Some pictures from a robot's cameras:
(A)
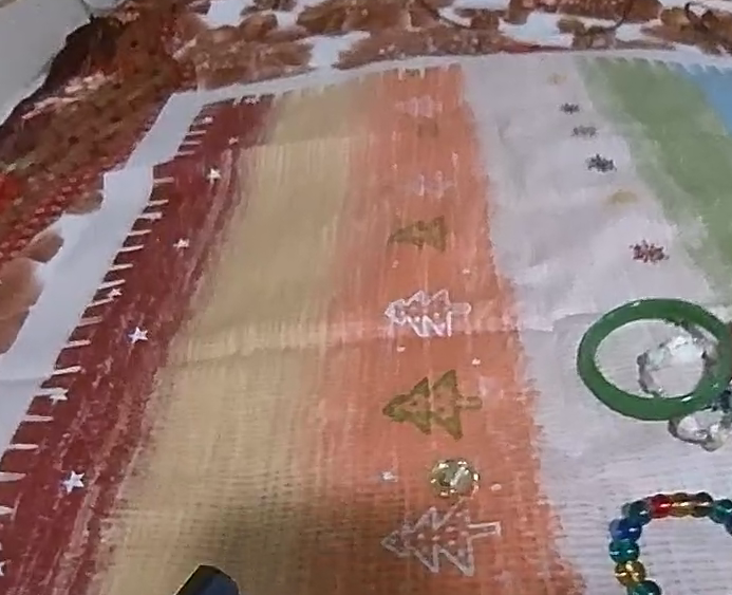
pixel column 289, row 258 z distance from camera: 399 millimeters.
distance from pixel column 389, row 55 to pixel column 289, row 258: 389 millimeters.
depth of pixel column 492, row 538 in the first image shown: 222 millimeters.
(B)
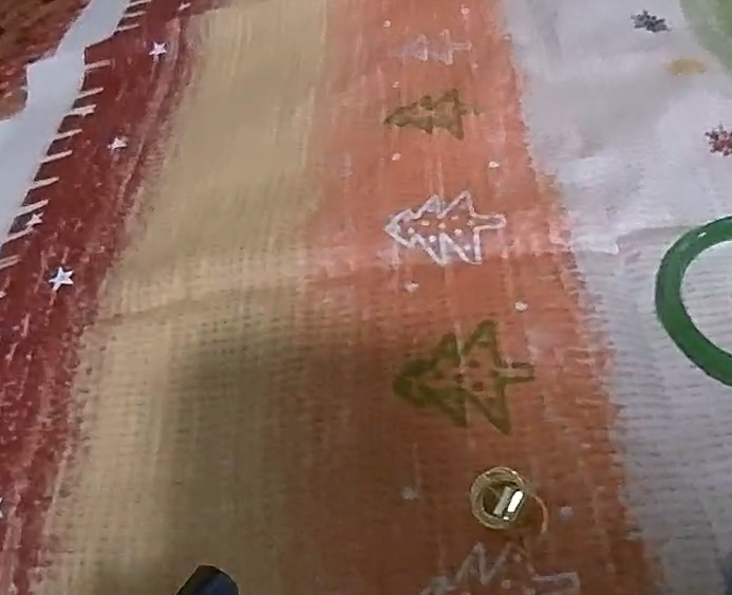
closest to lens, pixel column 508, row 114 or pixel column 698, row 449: Pixel column 698, row 449.
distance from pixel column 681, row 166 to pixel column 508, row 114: 80 millimeters.
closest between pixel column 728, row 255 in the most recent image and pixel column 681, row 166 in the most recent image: Pixel column 728, row 255 in the most recent image.
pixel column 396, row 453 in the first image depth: 263 millimeters.
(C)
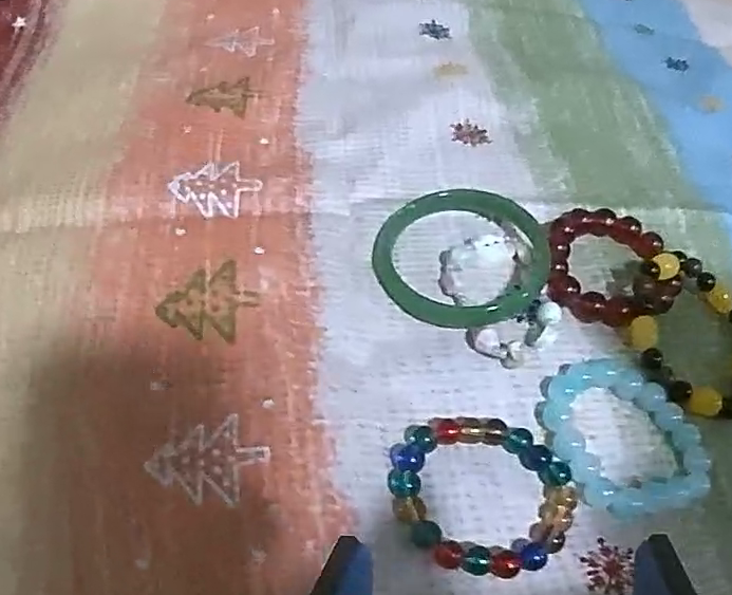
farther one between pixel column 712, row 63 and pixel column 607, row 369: Pixel column 712, row 63.
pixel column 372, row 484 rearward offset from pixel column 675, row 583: 123 millimeters.
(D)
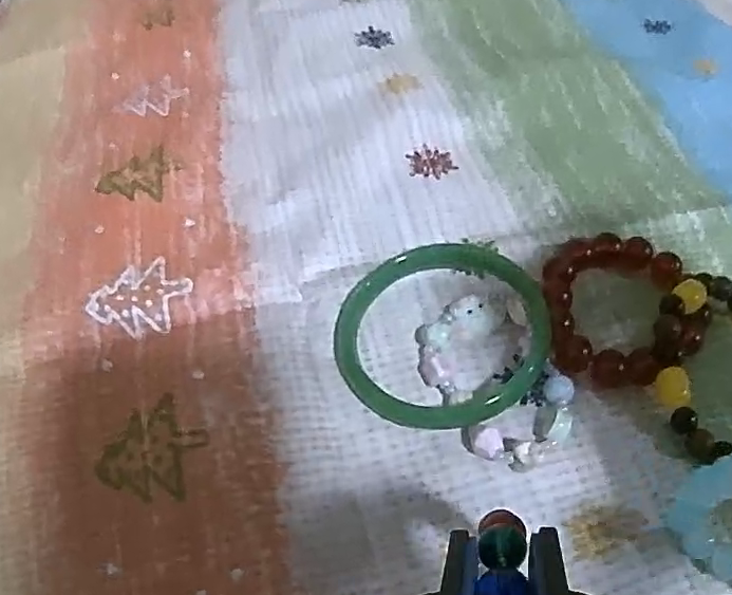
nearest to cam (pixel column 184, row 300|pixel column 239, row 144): Pixel column 184, row 300.
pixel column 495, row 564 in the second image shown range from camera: 157 millimeters.
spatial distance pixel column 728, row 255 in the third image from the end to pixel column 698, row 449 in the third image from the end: 85 millimeters.
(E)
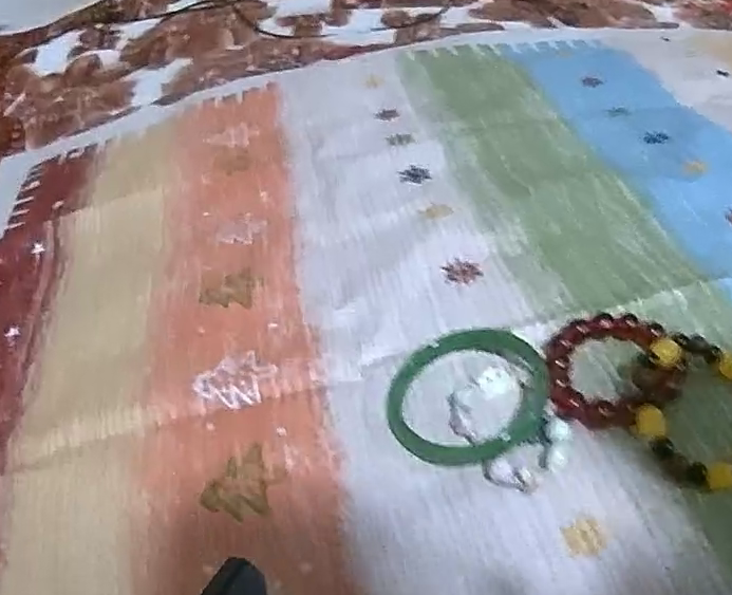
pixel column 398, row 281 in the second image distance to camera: 227 millimeters.
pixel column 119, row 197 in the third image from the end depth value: 289 millimeters.
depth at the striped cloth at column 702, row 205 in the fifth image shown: 388 millimeters.
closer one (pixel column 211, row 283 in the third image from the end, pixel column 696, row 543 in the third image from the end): Pixel column 696, row 543 in the third image from the end.
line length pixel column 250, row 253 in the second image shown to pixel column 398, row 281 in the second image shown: 62 millimeters.
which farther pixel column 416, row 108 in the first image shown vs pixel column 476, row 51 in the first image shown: Pixel column 476, row 51 in the first image shown.
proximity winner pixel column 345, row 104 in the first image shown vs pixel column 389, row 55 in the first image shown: Pixel column 345, row 104 in the first image shown.
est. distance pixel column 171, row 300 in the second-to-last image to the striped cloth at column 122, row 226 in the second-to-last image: 52 millimeters.
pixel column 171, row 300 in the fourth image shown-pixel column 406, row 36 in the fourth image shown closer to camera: Pixel column 171, row 300 in the fourth image shown.
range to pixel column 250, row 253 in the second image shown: 251 millimeters.
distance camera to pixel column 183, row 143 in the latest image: 559 millimeters.
